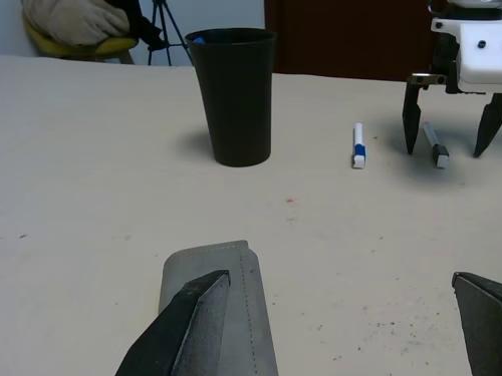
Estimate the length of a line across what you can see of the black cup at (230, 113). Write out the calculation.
True span: about 13.3 cm
Edge pixels: (230, 28), (230, 165)
Span in the image = 165 - 28 = 137 px
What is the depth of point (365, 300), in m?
0.243
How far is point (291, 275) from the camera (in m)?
0.262
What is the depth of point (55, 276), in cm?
26.0
